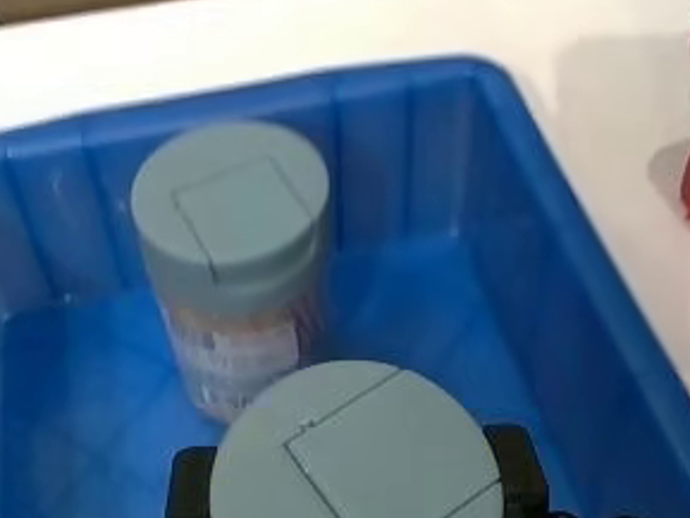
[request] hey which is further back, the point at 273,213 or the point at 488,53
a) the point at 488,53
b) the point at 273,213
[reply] a
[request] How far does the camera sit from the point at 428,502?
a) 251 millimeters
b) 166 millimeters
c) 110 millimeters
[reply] b
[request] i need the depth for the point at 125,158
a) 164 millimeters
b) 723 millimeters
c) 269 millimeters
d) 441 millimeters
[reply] c
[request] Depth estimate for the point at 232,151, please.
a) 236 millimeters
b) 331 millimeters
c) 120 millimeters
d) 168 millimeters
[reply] a
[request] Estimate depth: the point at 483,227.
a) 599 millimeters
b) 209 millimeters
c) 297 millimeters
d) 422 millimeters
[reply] c
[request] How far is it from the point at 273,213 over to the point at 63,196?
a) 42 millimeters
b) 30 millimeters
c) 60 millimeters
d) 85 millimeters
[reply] d
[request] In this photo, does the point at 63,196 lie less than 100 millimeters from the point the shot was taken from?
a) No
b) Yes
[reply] a
